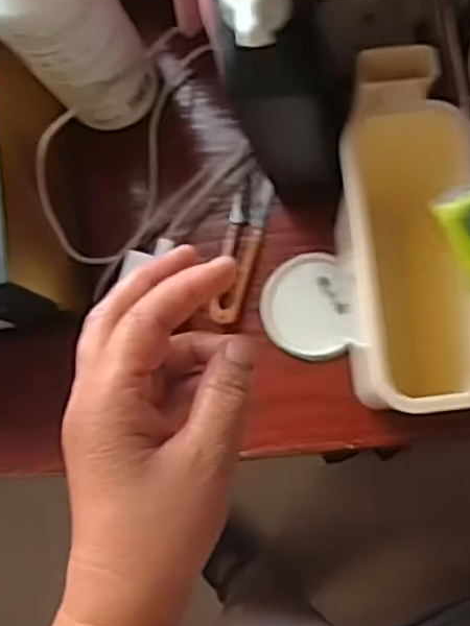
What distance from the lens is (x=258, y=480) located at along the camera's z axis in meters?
1.21

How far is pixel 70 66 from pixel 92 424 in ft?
0.90

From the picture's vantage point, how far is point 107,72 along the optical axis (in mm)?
503

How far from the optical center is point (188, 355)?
13.38 inches

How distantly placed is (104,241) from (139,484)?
1.091 feet

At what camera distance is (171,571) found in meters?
0.27

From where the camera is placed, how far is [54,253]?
1.726ft

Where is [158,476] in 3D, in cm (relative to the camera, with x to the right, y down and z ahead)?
(-2.7, 6.0, 27.3)

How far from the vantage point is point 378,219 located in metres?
0.48

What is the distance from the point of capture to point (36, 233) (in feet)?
1.67

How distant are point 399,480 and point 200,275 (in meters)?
0.99

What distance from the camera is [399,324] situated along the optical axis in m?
0.49

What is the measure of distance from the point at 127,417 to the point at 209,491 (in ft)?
0.13

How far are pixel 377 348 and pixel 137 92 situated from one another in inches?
10.48

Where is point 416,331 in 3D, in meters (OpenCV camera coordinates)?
(0.117, 0.013, 0.485)

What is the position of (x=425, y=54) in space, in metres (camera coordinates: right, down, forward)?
(0.099, -0.131, 0.404)

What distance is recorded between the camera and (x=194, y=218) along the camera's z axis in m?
0.56
